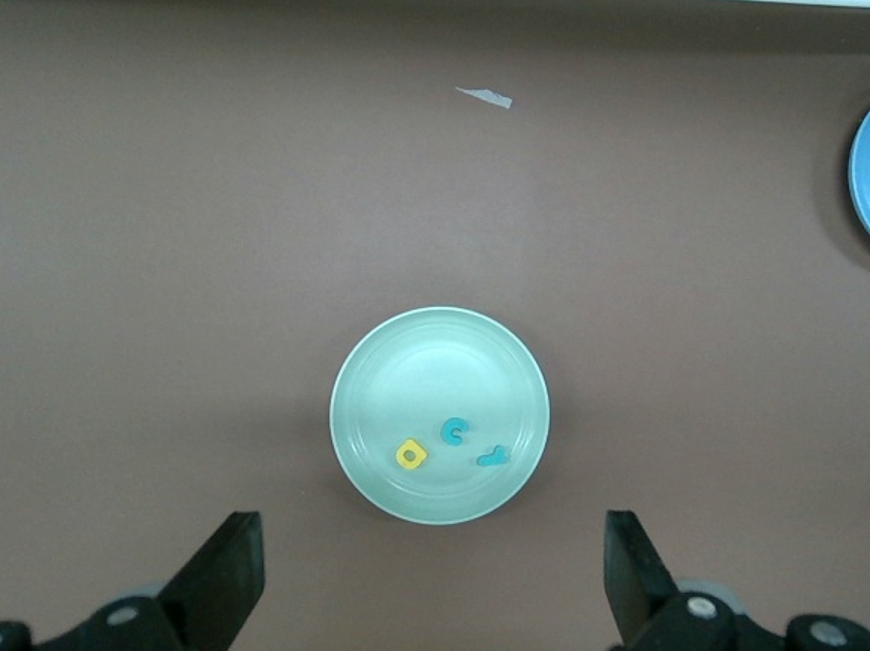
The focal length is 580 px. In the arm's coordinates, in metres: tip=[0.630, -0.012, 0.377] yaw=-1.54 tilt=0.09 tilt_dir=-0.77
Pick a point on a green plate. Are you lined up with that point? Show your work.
Green plate: pixel (442, 379)
Spot straight below the gripper: (434, 362)
Error right in the image: about 0.008 m
Error up in the image: about -0.016 m
Image right, in the arm's axes = (cos(yaw), sin(yaw)) = (cos(-1.54), sin(-1.54)) = (0.031, -1.000)
Image up, in the arm's axes = (-sin(yaw), cos(yaw)) = (1.000, 0.031)
Move = error right * image right + error up * image up = 0.008 * (0.031, -1.000) + (-0.016) * (1.000, 0.031) = (-0.016, -0.008) m
Goal = tip + move = (0.630, -0.012) + (-0.016, -0.008) = (0.614, -0.020) m
Distance to move = sqrt((-0.016)^2 + (-0.008)^2) = 0.018 m
Lined up (within 0.02 m)? 0.018 < 0.02, so yes
